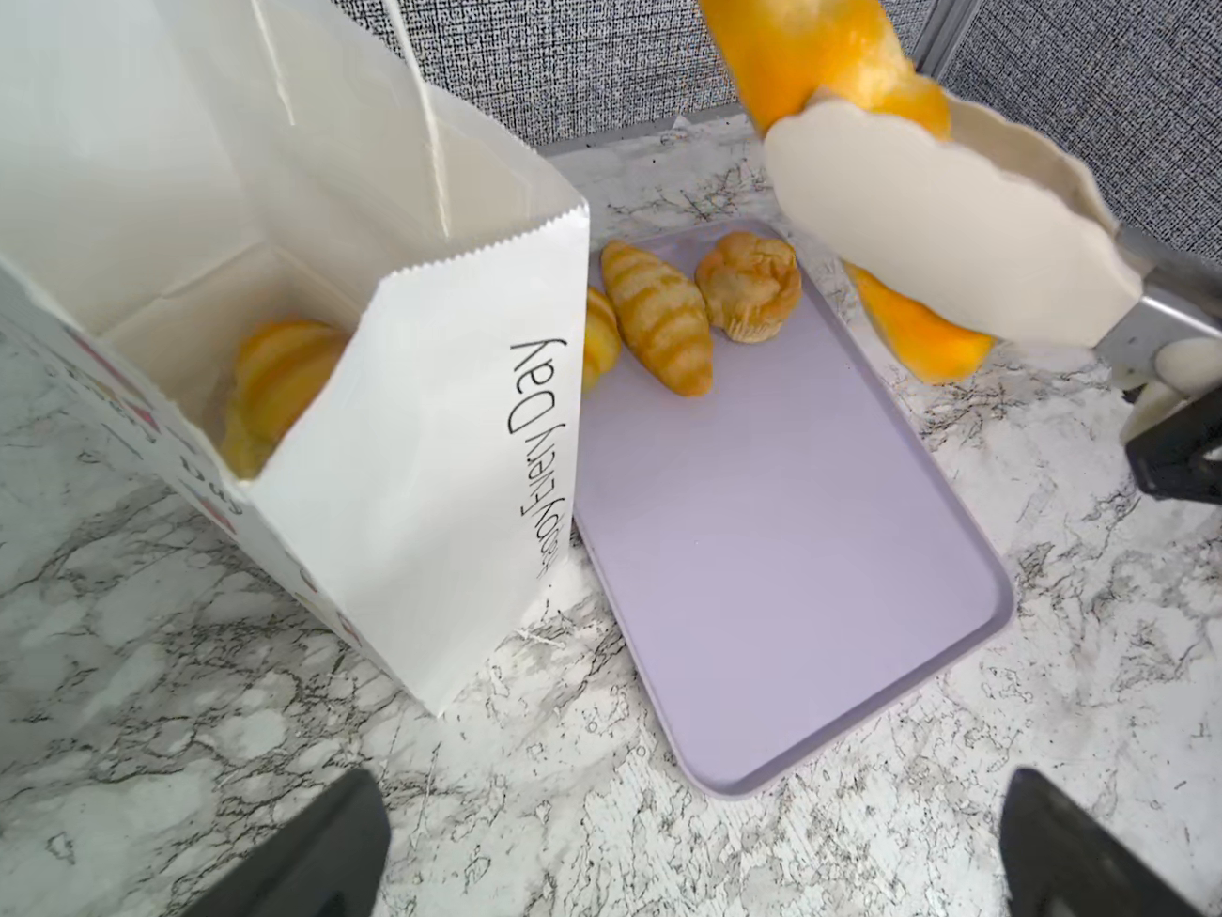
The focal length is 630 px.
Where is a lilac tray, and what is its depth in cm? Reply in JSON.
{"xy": [801, 569], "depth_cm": 42.8}
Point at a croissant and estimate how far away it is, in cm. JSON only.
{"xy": [663, 319], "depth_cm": 45.3}
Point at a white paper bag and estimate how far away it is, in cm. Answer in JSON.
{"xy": [100, 108], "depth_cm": 23.9}
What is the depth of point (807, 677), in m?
0.395
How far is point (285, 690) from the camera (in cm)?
33.8
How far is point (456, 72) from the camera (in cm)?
51.5
